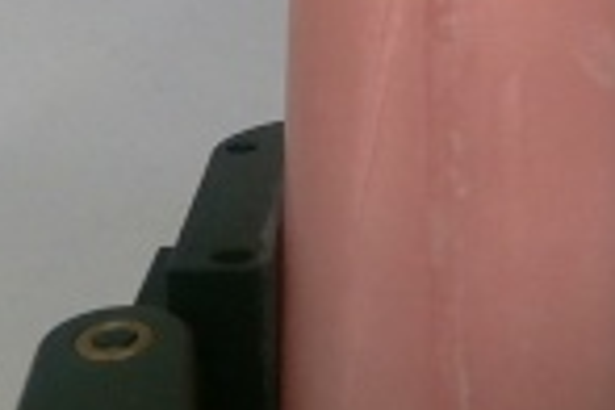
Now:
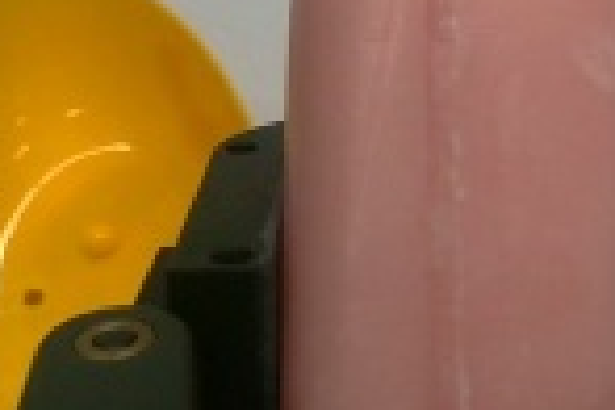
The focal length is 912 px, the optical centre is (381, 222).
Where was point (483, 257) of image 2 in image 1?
moved
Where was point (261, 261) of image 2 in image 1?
on the gripper
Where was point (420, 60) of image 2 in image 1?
moved
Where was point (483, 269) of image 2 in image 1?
moved
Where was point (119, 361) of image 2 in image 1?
on the gripper
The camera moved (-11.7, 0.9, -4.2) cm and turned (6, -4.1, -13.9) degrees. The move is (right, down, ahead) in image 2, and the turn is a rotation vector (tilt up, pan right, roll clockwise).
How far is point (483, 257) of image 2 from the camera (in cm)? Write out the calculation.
Match in image 1: it moved, so can't triangulate
Depth by eye ≈ 7.9 cm
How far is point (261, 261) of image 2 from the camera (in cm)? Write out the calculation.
Match in image 1: it moves with the camera, so can't triangulate
Depth by eye ≈ 8.0 cm
